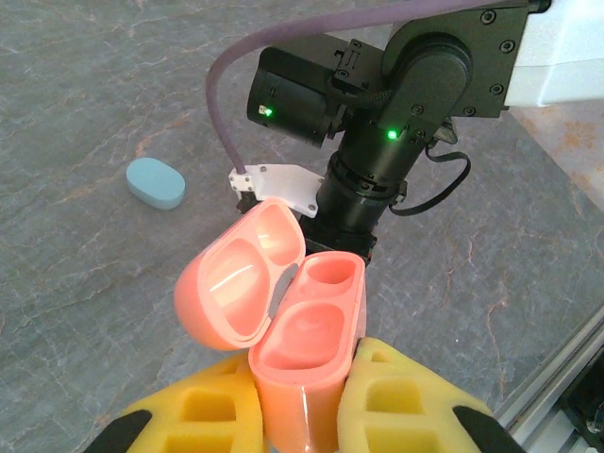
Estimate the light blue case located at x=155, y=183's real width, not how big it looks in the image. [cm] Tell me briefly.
Somewhere near 6.2cm.
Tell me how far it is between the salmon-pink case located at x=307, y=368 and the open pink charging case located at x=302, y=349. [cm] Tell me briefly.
That's roughly 0.6cm.
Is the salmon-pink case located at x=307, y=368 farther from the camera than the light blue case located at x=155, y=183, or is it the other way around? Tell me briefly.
It would be the light blue case.
